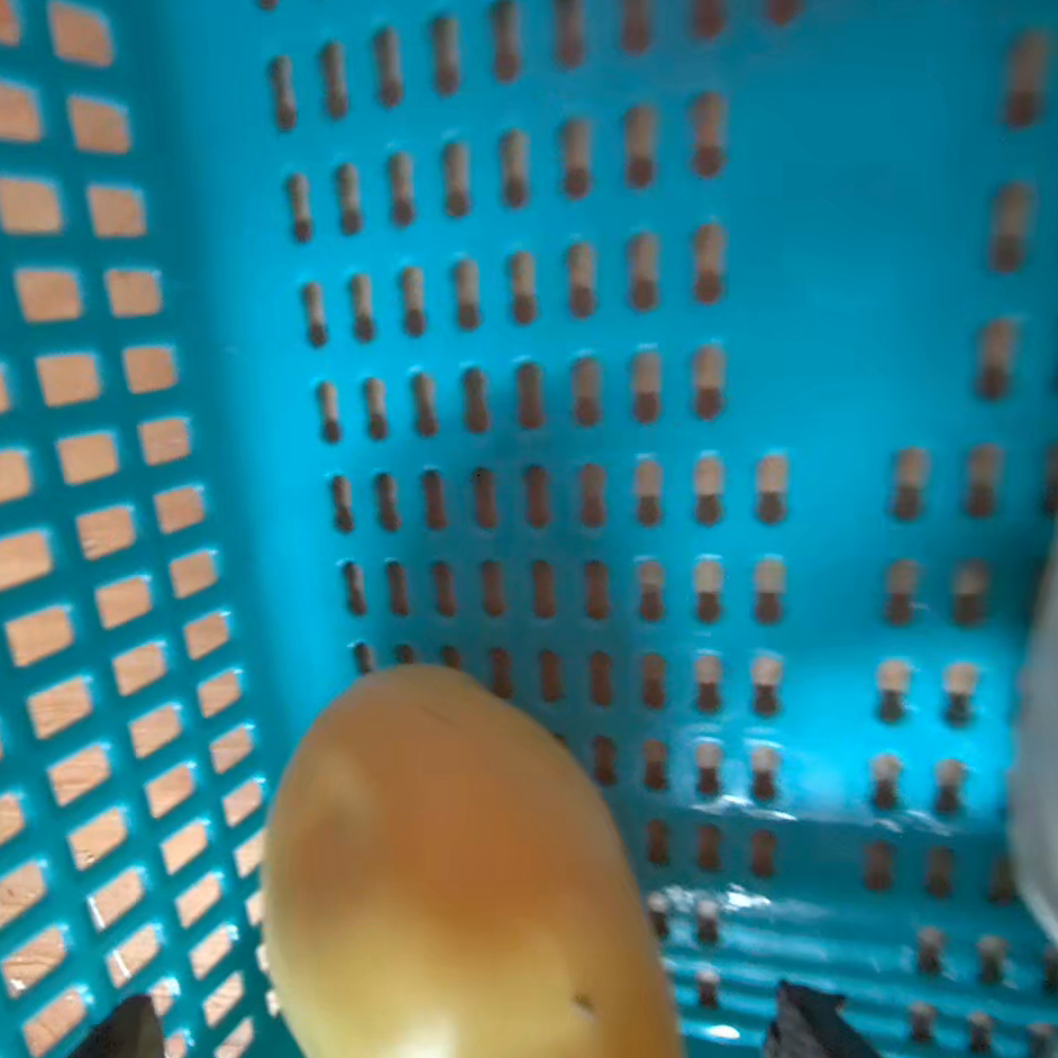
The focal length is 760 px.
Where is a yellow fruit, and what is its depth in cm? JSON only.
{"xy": [476, 1001], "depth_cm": 9.6}
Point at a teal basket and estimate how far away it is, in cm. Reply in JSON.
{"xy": [72, 346], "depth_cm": 11.6}
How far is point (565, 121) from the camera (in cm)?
10.7
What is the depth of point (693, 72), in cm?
10.0
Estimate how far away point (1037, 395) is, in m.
0.10
